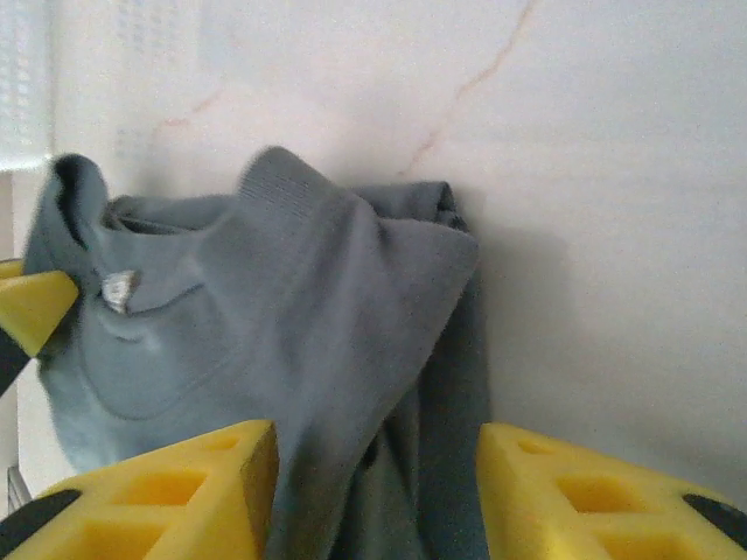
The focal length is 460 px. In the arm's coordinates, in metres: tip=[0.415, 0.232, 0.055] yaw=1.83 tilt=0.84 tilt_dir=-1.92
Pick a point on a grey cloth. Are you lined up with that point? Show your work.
Grey cloth: at (356, 312)
Going straight down, the gripper lands at: (459, 409)
Offset right in the image: about -0.010 m
Offset up in the image: about 0.026 m
Image right, in the arm's axes = (cos(yaw), sin(yaw)) = (cos(1.83), sin(1.83)) = (-0.256, 0.967)
Image up, in the arm's axes = (-sin(yaw), cos(yaw)) = (-0.967, -0.256)
Move = offset right * image right + offset up * image up = -0.010 * (-0.256, 0.967) + 0.026 * (-0.967, -0.256) = (-0.023, -0.016) m
New position = tip + move = (0.415, 0.232) + (-0.023, -0.016) = (0.392, 0.216) m
Length of the move = sqrt((-0.023)^2 + (-0.016)^2) = 0.028 m
Lined up (within 0.02 m)? 0.028 >= 0.02, so no
